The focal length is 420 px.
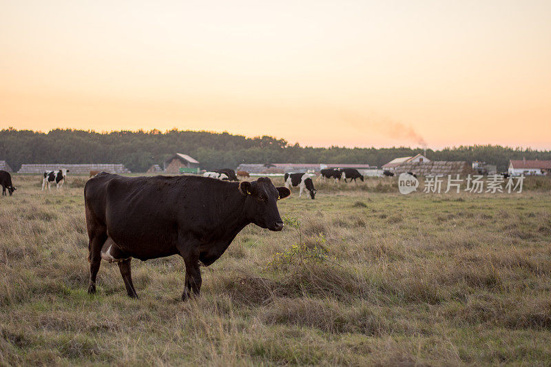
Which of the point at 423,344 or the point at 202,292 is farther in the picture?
the point at 202,292

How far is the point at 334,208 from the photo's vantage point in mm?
19500

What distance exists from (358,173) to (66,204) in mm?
29832

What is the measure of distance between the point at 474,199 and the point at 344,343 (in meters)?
23.1

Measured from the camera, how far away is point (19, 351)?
13.6 ft

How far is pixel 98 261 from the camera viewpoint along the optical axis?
22.0ft

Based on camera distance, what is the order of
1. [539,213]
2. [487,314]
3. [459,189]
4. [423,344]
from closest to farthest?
1. [423,344]
2. [487,314]
3. [539,213]
4. [459,189]

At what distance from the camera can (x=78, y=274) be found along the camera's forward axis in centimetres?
711

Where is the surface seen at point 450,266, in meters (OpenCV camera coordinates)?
(3.01, 1.43, 7.27)

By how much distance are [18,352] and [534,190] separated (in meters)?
35.7

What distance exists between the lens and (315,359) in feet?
13.0

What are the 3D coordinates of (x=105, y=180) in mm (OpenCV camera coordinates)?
(-2763, -45, 6875)

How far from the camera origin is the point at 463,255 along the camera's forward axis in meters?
8.35

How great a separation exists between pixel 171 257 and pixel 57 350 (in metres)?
4.63

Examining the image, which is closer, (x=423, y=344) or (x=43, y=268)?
(x=423, y=344)

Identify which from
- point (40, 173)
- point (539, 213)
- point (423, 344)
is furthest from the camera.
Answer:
point (40, 173)

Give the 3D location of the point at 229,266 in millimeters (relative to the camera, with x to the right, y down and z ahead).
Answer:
(-875, 1555, 7945)

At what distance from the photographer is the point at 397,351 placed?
3934 mm

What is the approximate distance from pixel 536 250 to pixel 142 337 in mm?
8353

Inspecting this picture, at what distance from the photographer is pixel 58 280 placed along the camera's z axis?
6.83 m

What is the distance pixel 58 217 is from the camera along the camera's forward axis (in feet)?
46.8

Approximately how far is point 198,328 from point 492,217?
14.0m
